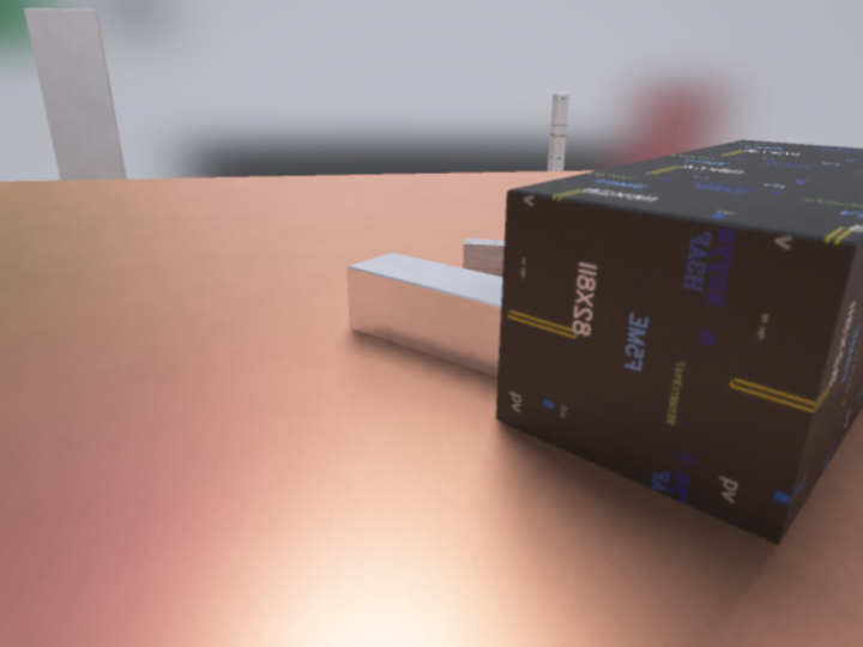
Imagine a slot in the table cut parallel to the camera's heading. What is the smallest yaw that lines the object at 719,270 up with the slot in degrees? 43
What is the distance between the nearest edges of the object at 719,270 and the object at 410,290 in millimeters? 9
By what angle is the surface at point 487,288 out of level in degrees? 0
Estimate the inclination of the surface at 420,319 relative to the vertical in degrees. 0
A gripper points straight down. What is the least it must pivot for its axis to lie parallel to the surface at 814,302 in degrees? 0
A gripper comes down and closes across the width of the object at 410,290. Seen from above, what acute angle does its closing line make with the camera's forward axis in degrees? 38
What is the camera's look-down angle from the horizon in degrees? 22
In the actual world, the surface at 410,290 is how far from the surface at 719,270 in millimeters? 133
